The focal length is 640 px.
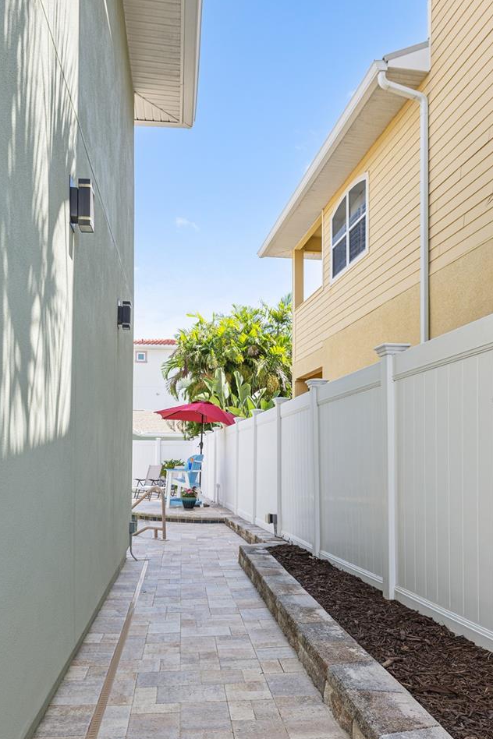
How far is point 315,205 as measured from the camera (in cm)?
1182

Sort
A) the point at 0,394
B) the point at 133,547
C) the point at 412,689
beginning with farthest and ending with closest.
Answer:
the point at 133,547
the point at 412,689
the point at 0,394

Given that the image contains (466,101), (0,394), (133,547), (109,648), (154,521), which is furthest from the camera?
(154,521)

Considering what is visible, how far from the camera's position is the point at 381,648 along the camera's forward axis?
12.0ft

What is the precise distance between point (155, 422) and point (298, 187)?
25.3 metres

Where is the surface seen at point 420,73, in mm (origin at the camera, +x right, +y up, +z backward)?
(2126, 3607, -8041)

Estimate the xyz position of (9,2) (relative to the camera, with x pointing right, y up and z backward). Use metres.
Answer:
(-0.94, 1.45, -2.58)

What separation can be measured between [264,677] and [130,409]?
4.97 metres

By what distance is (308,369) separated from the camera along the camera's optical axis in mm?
12656

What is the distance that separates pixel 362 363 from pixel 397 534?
5371 millimetres

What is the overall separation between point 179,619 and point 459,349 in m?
3.17

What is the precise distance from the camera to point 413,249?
27.3ft

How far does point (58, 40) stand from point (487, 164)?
4734 millimetres

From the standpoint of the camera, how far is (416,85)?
8213 mm

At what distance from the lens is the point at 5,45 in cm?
250

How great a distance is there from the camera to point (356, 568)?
5614mm

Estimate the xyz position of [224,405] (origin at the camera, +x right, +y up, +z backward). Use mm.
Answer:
(-630, -1031, -17898)

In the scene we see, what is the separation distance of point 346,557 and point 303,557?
3.47 ft

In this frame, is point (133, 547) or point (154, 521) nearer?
point (133, 547)

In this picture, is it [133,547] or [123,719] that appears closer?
[123,719]

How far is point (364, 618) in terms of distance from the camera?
4.30 metres

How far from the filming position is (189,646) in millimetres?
4431

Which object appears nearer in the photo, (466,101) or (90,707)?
(90,707)
